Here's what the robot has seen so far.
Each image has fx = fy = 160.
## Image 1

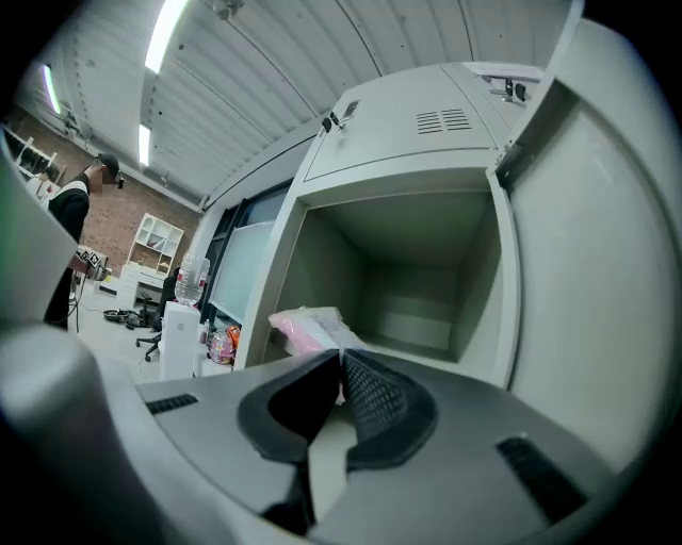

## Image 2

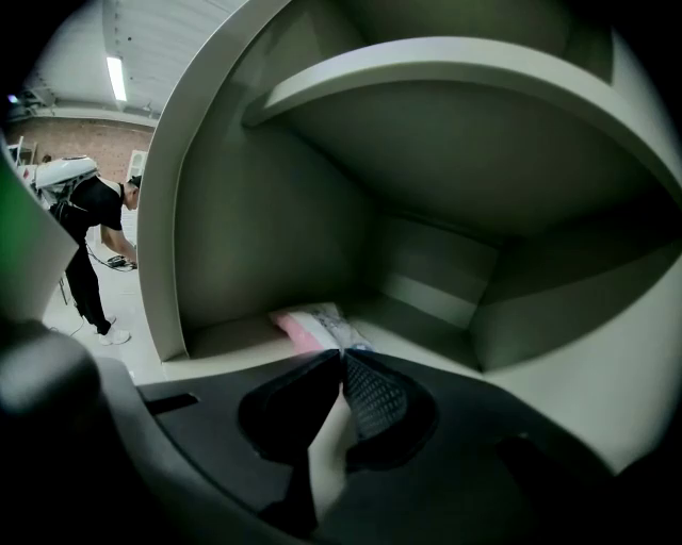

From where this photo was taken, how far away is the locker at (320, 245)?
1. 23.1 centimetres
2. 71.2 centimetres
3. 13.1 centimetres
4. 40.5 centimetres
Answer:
1
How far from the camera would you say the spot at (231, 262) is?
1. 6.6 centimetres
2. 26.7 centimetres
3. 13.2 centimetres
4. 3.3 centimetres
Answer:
3
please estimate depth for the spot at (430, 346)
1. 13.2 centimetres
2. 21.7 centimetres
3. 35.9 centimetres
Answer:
2
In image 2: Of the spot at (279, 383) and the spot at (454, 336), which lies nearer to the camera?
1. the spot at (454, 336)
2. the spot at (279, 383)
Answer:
2
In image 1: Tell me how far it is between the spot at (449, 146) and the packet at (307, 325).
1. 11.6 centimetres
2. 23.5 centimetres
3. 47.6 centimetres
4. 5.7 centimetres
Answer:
2
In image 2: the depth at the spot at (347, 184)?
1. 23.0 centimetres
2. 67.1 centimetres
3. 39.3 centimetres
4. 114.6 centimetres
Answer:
1
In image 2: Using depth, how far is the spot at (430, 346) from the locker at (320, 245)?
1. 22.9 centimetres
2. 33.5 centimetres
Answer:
1
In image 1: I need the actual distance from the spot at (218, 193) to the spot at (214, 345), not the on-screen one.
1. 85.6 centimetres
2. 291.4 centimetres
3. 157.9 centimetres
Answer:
2
